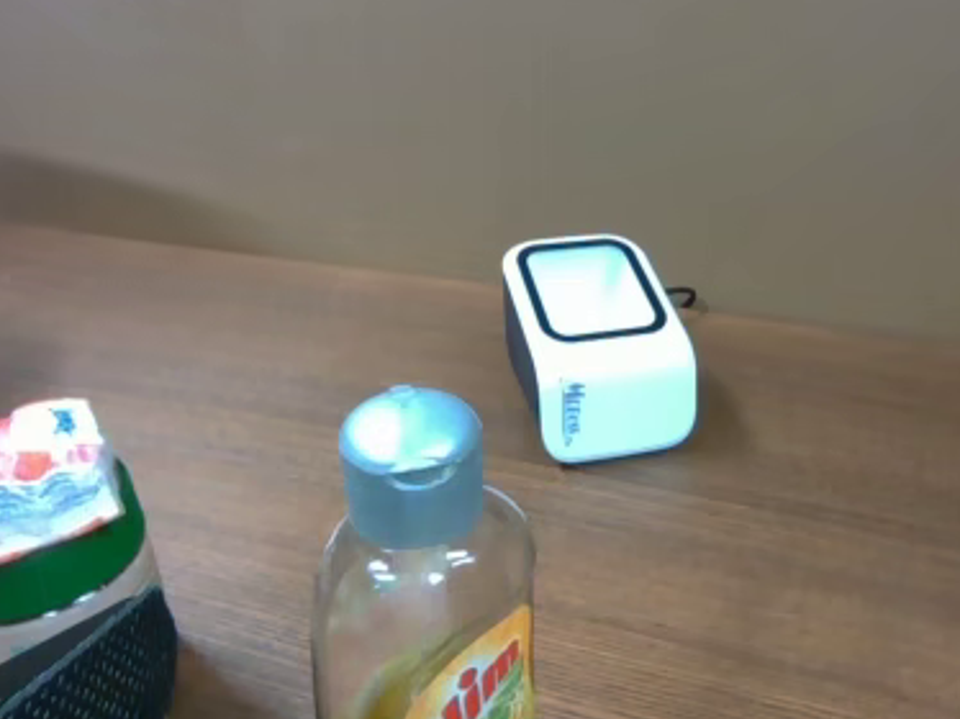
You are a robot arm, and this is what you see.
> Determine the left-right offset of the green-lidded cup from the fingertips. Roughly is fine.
left 7 in
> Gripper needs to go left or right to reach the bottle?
left
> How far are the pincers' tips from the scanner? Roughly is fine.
about 14 in
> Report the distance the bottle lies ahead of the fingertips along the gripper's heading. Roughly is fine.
about 3 in
